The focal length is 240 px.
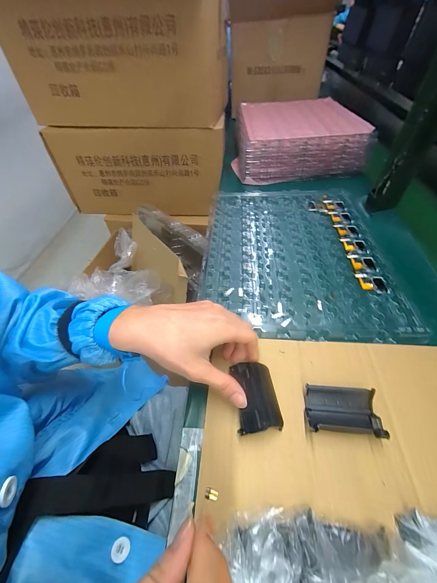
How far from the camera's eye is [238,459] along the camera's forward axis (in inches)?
9.64

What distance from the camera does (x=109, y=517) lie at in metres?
0.277

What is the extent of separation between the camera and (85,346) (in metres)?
0.247

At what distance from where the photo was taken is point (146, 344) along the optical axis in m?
0.230

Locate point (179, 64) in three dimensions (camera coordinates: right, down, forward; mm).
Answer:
(-90, -526, 560)

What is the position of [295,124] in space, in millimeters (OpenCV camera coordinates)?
(221, -483, 699)

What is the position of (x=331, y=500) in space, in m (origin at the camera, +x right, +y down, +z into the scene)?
(0.100, 0.184, 0.213)

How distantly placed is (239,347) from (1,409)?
0.817ft

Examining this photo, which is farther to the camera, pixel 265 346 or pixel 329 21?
pixel 329 21

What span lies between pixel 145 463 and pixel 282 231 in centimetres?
45.2

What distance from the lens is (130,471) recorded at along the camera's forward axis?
0.314 meters

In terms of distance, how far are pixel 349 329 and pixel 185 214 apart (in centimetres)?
69.6

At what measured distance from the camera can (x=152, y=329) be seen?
23.4 centimetres

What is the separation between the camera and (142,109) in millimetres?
645

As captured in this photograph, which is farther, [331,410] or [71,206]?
[71,206]

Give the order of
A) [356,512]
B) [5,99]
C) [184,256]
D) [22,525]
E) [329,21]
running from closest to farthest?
[356,512], [22,525], [184,256], [329,21], [5,99]

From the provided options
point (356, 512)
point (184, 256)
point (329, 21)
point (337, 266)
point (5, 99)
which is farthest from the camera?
point (5, 99)

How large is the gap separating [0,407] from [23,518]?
111 mm

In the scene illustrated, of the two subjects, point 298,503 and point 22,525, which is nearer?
point 298,503

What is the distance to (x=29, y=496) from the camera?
0.803 ft

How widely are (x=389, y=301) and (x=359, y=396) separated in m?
0.163

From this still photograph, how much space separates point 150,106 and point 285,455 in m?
0.804

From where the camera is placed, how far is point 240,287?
38.4cm
